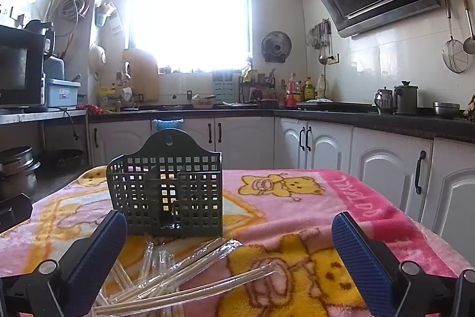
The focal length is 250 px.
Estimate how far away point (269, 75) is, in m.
2.17
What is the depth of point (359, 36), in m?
1.50
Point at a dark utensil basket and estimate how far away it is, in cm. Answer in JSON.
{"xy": [166, 188], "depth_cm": 36.3}
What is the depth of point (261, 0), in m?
2.14
